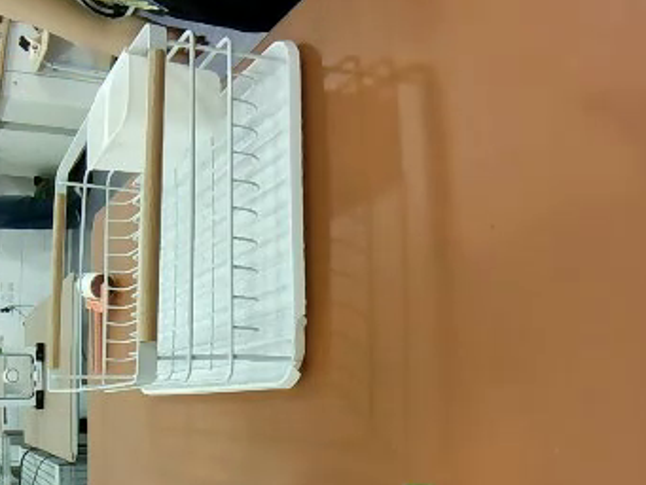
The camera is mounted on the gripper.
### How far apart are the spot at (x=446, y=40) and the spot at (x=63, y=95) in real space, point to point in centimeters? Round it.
354 cm

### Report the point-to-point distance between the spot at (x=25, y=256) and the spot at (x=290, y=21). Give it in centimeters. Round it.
Roughly 329 cm.

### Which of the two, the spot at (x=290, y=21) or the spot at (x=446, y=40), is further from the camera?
The spot at (x=290, y=21) is further.

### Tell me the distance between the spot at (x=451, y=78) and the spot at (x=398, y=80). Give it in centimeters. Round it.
Estimated: 7 cm.

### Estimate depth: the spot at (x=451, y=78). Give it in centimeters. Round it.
It's roughly 47 cm from the lens.

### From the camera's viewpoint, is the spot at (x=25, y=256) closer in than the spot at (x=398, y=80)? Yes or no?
no

